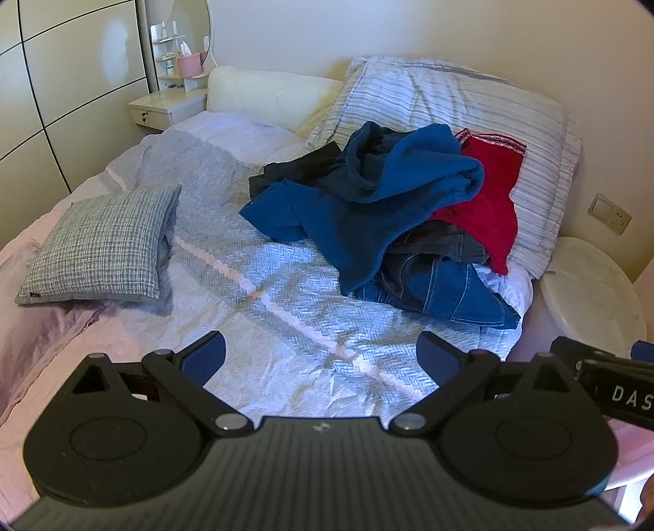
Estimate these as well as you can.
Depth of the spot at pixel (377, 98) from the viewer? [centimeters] 71.6cm.
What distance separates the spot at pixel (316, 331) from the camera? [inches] 21.7in.
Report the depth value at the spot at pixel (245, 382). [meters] 0.460m.
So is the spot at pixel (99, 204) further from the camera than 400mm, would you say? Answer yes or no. Yes.
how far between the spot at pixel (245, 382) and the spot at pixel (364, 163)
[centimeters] 44.4cm.
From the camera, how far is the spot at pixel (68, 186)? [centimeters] 138.8cm.
